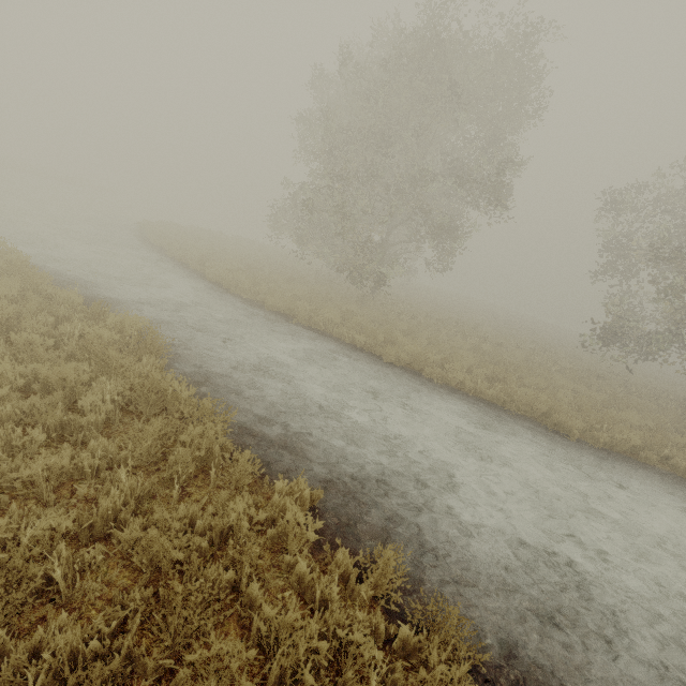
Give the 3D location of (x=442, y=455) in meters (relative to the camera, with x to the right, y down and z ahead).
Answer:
(2.02, 2.28, 6.97)

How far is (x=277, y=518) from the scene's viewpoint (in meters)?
4.04

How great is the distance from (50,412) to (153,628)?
2997mm

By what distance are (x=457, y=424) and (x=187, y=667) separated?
716cm

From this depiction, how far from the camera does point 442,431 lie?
26.2 ft

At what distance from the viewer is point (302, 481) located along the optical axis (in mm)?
4371

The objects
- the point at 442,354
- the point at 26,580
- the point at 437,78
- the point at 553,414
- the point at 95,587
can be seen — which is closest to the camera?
the point at 26,580

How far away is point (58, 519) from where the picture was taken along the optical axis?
9.78 ft

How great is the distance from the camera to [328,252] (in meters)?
19.9

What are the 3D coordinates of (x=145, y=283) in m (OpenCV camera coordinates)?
(-7.08, -2.13, 12.28)

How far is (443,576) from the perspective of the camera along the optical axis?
4156mm

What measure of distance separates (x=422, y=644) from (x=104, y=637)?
2575mm

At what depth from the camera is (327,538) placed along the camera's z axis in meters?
4.14

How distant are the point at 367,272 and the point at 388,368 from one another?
25.0 ft

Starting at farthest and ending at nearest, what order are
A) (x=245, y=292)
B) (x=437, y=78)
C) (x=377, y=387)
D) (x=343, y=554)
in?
(x=437, y=78) → (x=245, y=292) → (x=377, y=387) → (x=343, y=554)

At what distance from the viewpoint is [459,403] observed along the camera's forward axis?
985 cm

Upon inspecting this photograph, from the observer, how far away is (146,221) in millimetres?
25047

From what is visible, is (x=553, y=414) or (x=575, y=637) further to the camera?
(x=553, y=414)

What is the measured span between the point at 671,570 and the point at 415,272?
30.3 m

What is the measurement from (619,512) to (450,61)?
1724 cm

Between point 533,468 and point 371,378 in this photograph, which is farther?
point 371,378

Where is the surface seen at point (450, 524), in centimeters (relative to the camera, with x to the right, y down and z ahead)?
(160, 269, 509)

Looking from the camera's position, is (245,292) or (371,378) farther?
(245,292)
